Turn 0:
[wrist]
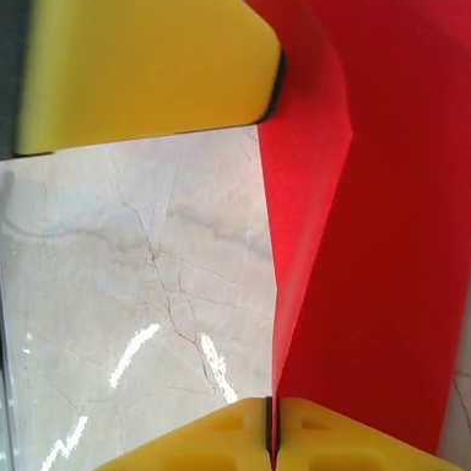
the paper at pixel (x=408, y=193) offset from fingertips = 2.7 centimeters right / 3.9 centimeters up / 2.4 centimeters forward
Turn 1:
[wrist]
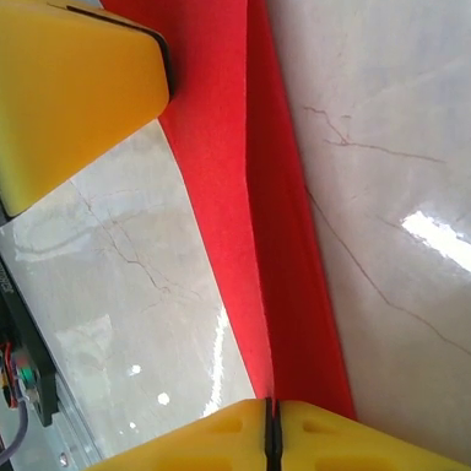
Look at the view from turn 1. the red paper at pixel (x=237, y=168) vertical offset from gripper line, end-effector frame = 4.4 centimeters up
